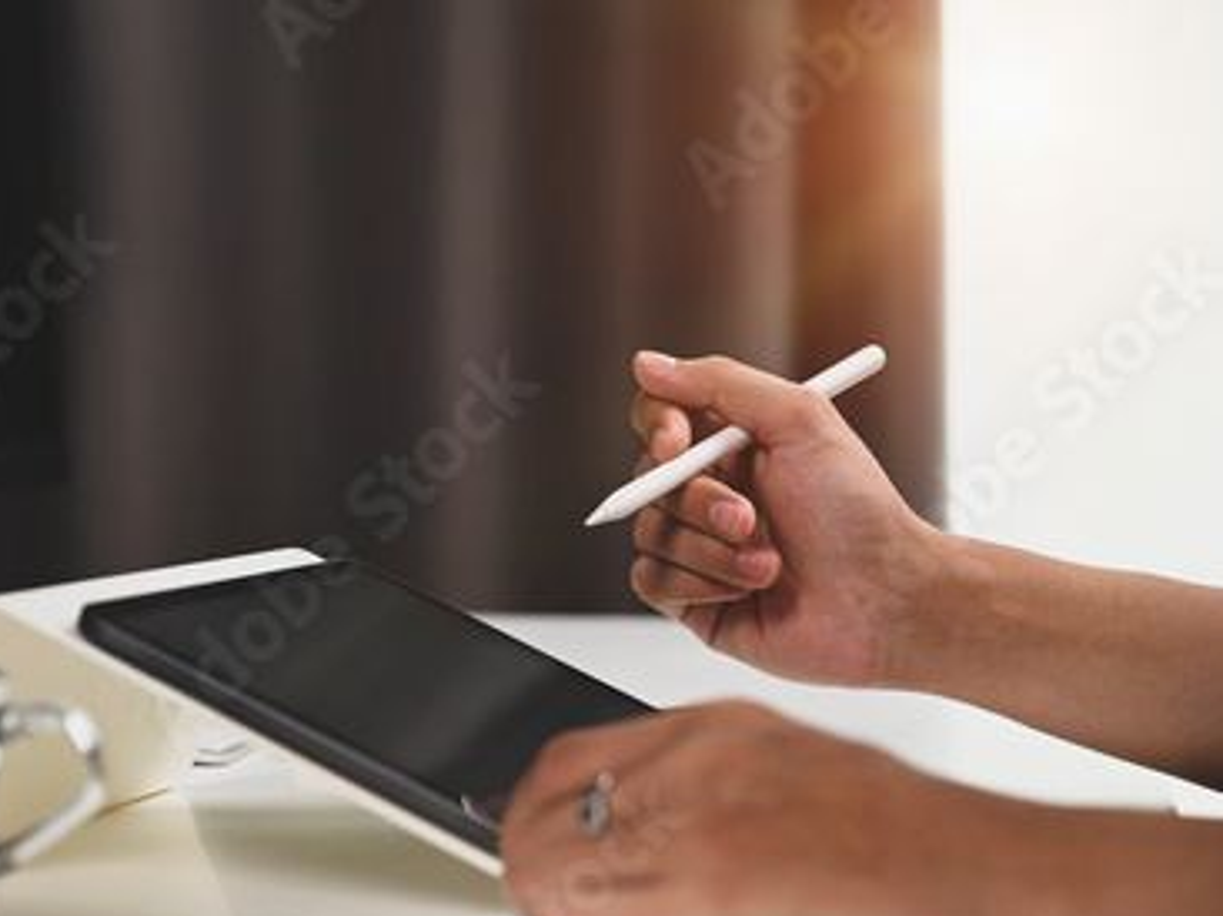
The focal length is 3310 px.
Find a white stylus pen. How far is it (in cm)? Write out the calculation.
Pixel: (726, 442)
Edge pixels: (586, 523), (883, 352)
Size in pixels = √((883 - 586)² + (523 - 352)²) = 343 px
Physical size ≈ 14.8 cm
Distance from the camera = focal length × physical size / size in pixels = 3310 × 14.8 / 343 = 142.8 cm
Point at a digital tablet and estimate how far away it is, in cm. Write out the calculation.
Pixel: (369, 690)
Edge pixels: (88, 610), (649, 710)
Size in pixels = √((649 - 88)² + (710 - 610)²) = 570 px
Physical size ≈ 19.6 cm
Distance from the camera = focal length × physical size / size in pixels = 3310 × 19.6 / 570 = 113.8 cm
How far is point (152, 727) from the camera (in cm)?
126.0
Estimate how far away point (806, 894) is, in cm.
101.9
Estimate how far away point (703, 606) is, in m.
1.524
